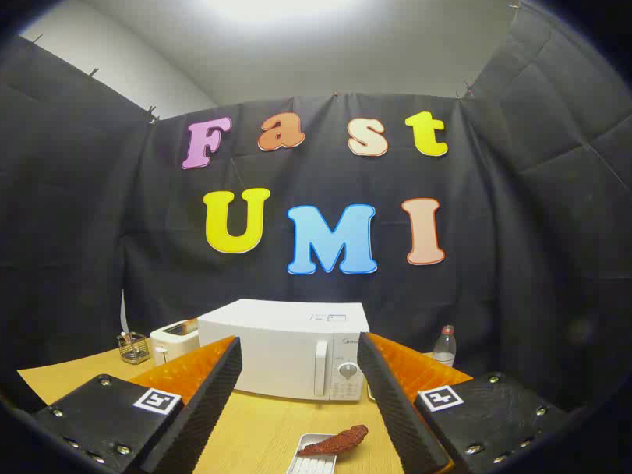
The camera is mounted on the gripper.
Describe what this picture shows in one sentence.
A two-fingered gripper with orange pads reaches toward a wooden table holding a white microwave and other items, in front of a black cloth backdrop with colourful letters spelling "Fast UMI".
Quick check: how far is point 151,111 from the vertical bar handle seen at 321,367 in cm? Answer in a sentence.
The estimated distance from the vertical bar handle seen at 321,367 to point 151,111 is 177.7 cm.
Tell me how much more distant point 151,111 is than point 160,319. Measure in cm. Answer in a sentence.
The distance from the camera to point 151,111 exceeds that to point 160,319 by 21.5 cm.
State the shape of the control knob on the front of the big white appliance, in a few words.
Round
Can you measure the small white toaster seen at 173,340 to the boxy white microwave seen at 282,348 in cm? Answer in a sentence.
The segment joining the small white toaster seen at 173,340 and the boxy white microwave seen at 282,348 has a length of 30.3 cm.
Camera distance of the boxy white microwave seen at 282,348 in cm? Answer in a sentence.
Relative to the camera, the boxy white microwave seen at 282,348 sits at a depth of 49.8 cm.
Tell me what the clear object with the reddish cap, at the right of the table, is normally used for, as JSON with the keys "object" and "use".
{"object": "bottle", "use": "holding liquids such as drinking water"}
